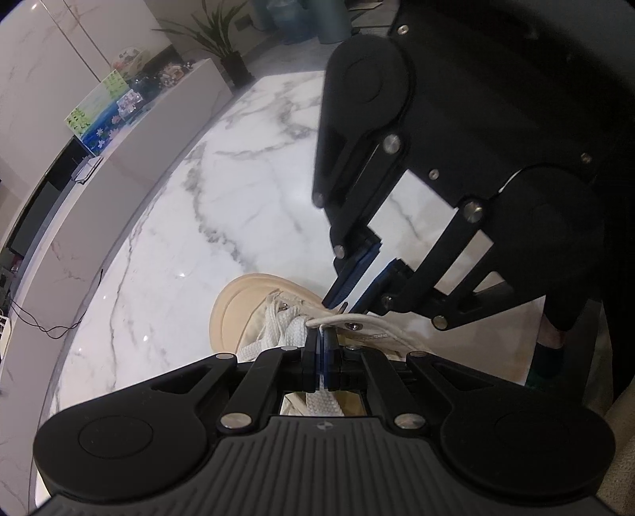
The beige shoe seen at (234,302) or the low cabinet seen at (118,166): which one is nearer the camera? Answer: beige shoe
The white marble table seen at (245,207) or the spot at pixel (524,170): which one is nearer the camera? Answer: spot at pixel (524,170)
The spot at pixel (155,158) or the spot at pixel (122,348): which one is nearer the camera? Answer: spot at pixel (122,348)
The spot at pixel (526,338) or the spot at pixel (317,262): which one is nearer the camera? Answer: spot at pixel (526,338)
